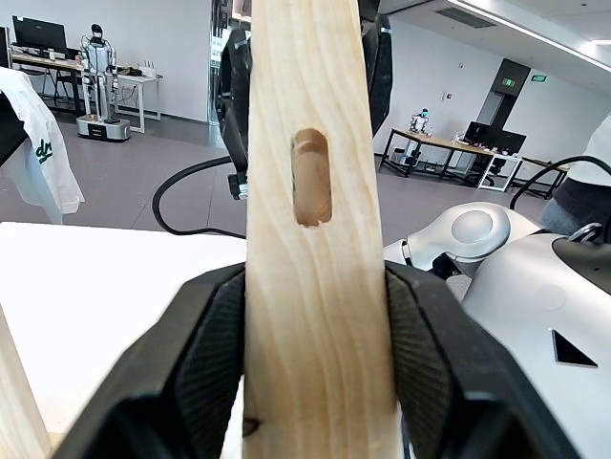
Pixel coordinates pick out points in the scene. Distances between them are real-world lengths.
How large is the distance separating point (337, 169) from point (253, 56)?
0.05 metres

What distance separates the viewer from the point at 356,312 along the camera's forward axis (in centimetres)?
7.9

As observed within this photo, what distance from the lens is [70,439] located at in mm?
43

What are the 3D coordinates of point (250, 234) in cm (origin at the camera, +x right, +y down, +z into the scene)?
(-1.7, -0.4, 8.1)

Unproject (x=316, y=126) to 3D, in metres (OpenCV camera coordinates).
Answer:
(0.001, -0.039, 0.090)

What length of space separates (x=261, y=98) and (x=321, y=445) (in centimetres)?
10.1

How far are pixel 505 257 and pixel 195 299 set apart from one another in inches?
10.67

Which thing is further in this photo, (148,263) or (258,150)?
(148,263)

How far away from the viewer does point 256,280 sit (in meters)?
0.08

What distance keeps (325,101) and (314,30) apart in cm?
2.8

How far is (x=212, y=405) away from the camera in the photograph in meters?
0.06

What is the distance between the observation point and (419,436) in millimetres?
63

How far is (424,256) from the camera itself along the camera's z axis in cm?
33.1

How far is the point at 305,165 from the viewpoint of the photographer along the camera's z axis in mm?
90

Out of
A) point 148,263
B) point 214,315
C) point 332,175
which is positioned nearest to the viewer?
point 214,315

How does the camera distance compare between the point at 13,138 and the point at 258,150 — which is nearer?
the point at 258,150

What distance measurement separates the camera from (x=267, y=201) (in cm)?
8.3

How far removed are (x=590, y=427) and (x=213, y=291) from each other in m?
0.26

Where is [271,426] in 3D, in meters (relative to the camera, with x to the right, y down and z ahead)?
(-0.010, 0.045, 0.074)

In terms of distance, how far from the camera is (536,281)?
0.23 m

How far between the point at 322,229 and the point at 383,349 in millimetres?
37

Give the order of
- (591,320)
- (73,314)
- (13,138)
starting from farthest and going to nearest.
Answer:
(13,138), (73,314), (591,320)
